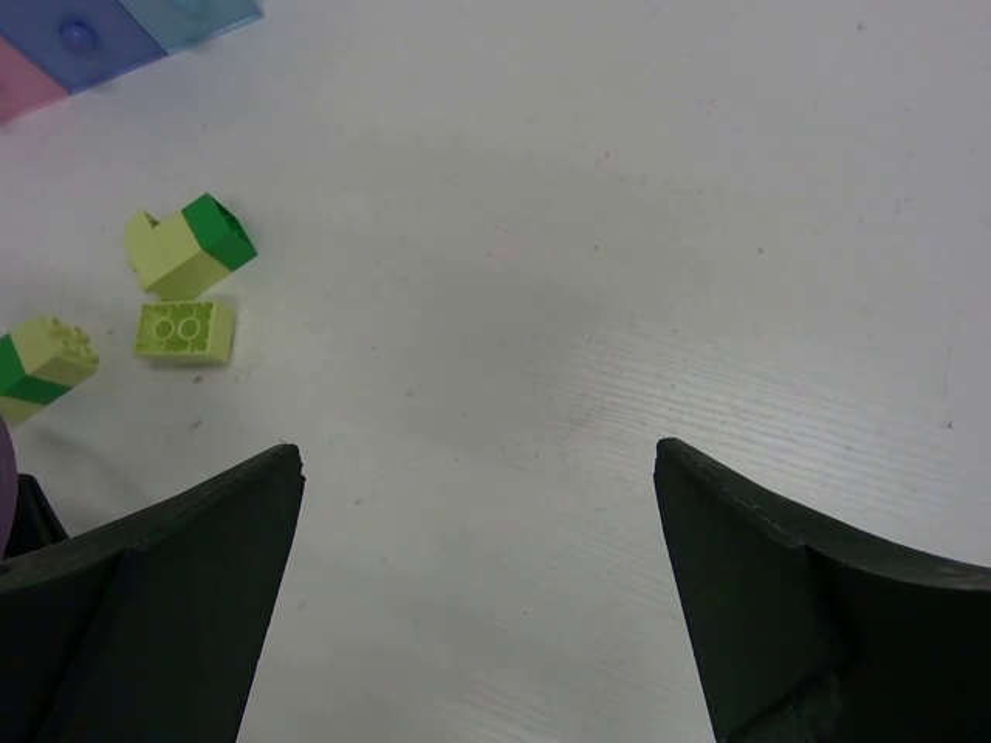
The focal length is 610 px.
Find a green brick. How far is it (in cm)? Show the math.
Pixel: (219, 231)
Opposite edges: (198, 198), (239, 267)
Span in the image = sqrt((239 - 198)^2 + (267 - 198)^2) = 80 px
Physical span ≈ 4.4 cm
Depth = focal length * physical span / span in the image = 610 * 4.4 / 80 = 33.5 cm
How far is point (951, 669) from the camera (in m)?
0.055
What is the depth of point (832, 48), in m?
0.350
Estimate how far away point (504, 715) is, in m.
0.289
